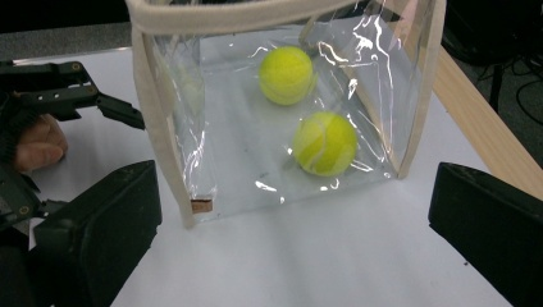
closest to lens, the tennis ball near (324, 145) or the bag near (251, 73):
The tennis ball
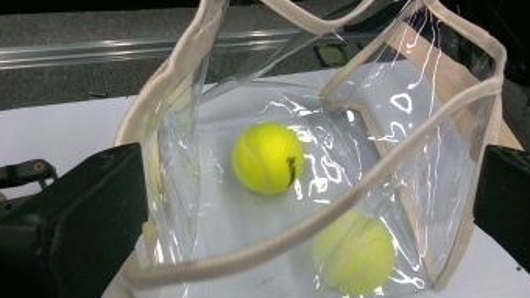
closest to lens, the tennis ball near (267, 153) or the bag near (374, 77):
The tennis ball
